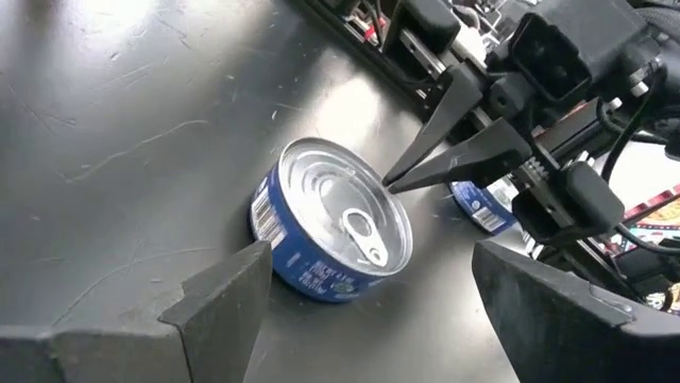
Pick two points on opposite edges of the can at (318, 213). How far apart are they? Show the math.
Real size ≈ 7.4 cm
Edges: (277, 161), (375, 284)
Size in pixels = √((375 - 277)² + (284 - 161)²) = 157 px
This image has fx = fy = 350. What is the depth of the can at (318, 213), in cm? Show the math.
Distance = focal length × real size / size in pixels = 350 × 7.4 / 157 = 16.5 cm
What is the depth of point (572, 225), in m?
0.209
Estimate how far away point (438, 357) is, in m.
0.200
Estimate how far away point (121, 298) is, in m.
0.120
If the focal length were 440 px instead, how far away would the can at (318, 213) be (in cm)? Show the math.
Distance = focal length × real size / size in pixels = 440 × 7.4 / 157 = 20.7 cm
